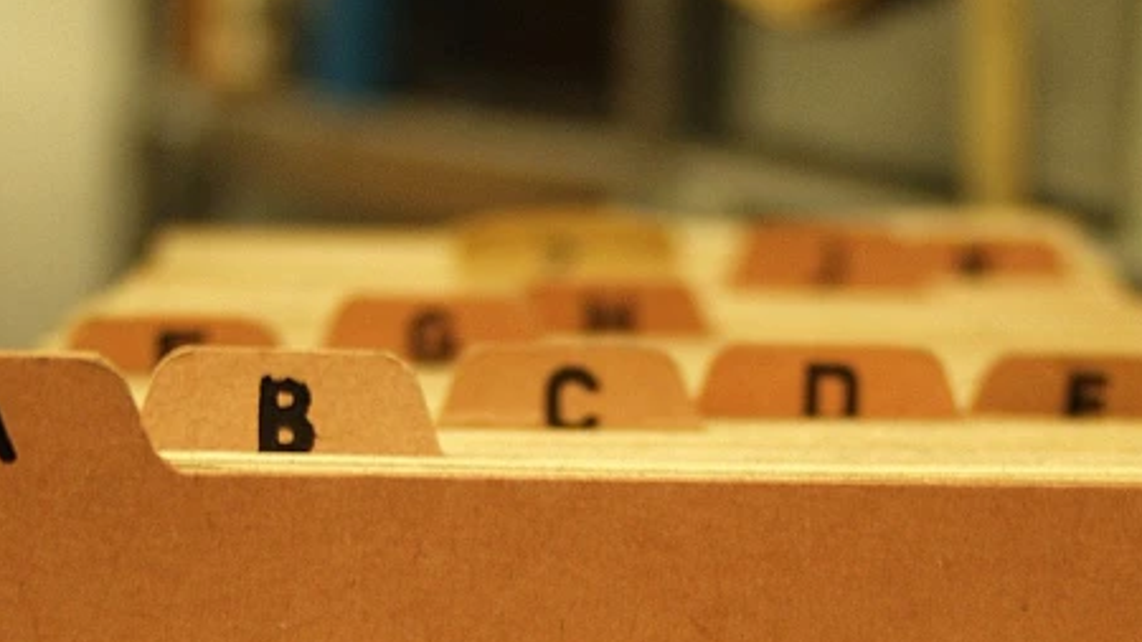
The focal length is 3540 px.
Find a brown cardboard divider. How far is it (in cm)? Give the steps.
Location: (288, 404)
Edges: (145, 397), (427, 412)
Apparent span = √((427 - 145)² + (412 - 397)²) = 282 px
Actual span ≈ 2.7 cm
Depth = focal length × actual span / apparent span = 3540 × 2.7 / 282 = 33.9 cm
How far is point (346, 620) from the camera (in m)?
0.332
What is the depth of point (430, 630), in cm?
33.2
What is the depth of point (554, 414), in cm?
37.0
